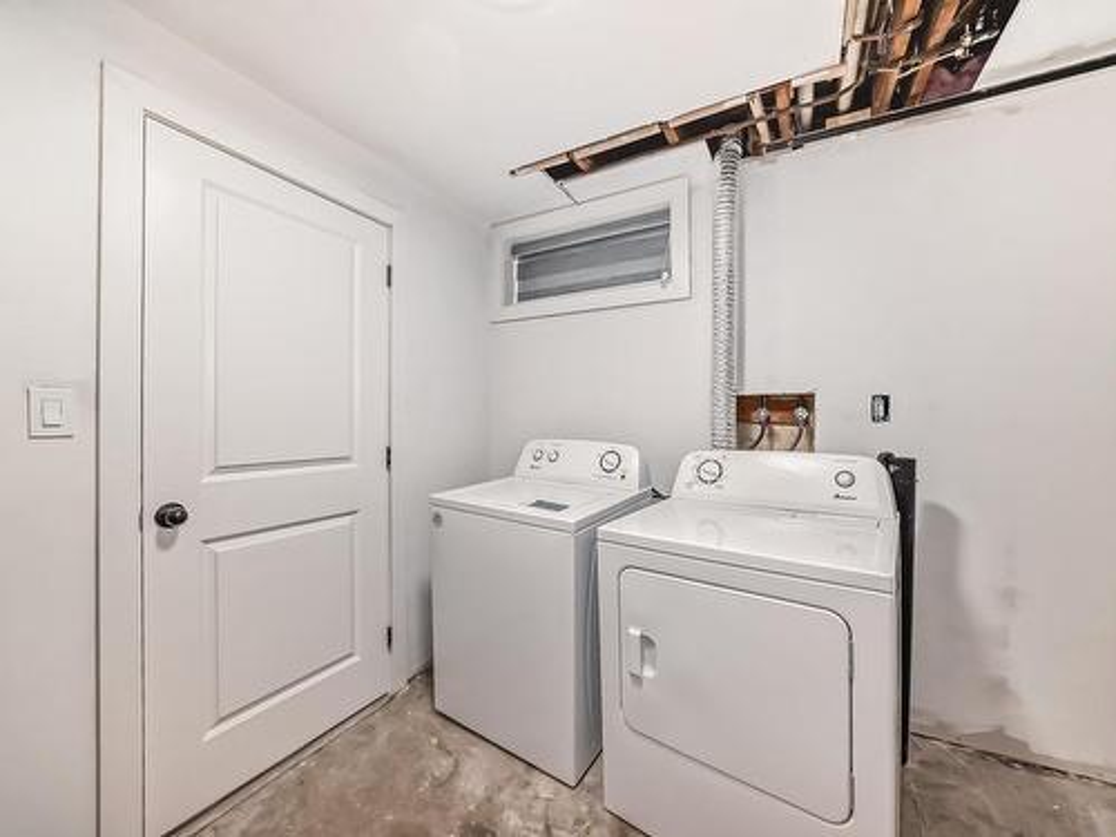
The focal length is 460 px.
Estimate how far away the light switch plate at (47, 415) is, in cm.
110.1
